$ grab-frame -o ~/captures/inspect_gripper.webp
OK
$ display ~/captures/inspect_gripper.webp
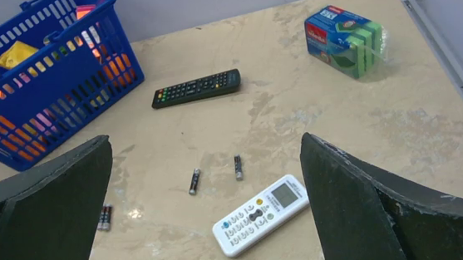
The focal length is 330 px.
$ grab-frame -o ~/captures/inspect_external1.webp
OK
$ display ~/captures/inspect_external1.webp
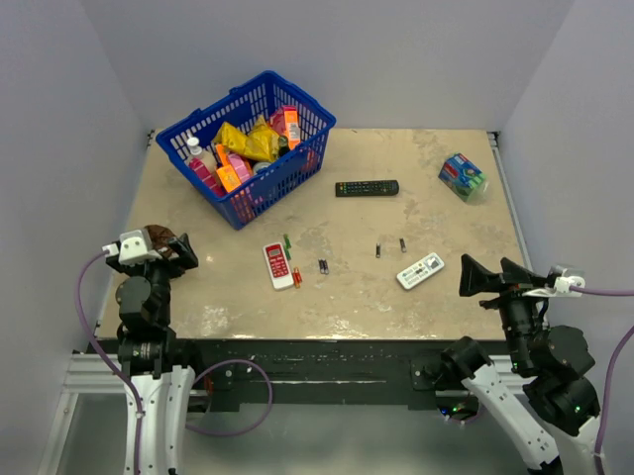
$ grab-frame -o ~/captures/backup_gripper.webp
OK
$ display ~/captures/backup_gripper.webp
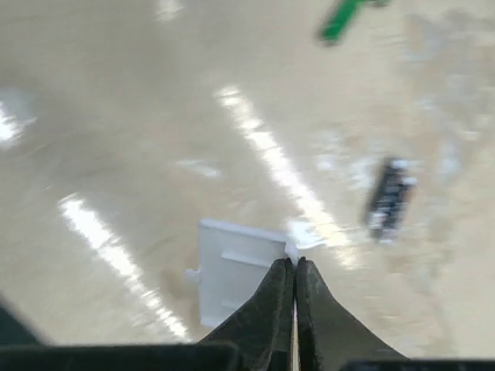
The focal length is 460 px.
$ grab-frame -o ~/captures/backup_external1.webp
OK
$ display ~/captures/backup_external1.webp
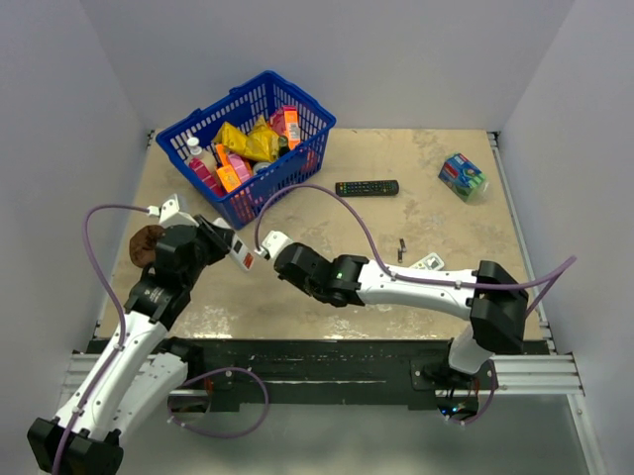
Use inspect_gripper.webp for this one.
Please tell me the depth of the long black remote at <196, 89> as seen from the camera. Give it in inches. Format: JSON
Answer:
{"estimate_in": 24.9}
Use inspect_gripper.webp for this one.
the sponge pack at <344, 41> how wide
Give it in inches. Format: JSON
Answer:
{"estimate_in": 3.7}
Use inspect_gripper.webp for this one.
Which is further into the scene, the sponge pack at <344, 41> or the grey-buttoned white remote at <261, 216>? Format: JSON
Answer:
{"estimate": "sponge pack"}
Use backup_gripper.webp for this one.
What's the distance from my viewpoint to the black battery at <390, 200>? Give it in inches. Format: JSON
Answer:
{"estimate_in": 10.5}
